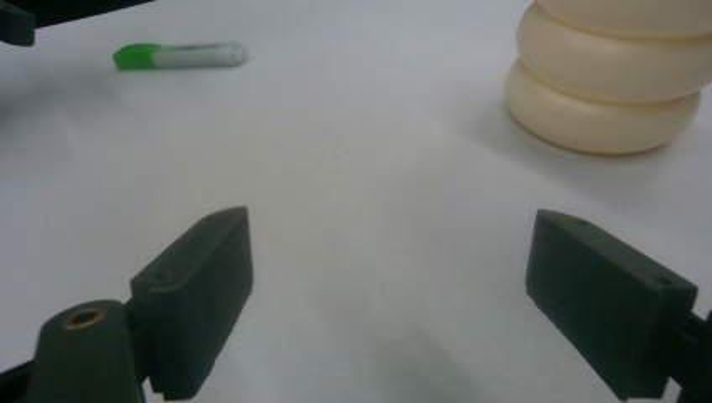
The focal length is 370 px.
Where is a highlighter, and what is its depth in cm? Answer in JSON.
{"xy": [180, 56], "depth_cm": 32.5}
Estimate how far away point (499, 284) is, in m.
0.16
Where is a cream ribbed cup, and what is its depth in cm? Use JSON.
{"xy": [608, 84], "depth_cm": 18.0}
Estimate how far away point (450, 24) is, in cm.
35.5
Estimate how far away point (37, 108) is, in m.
0.30
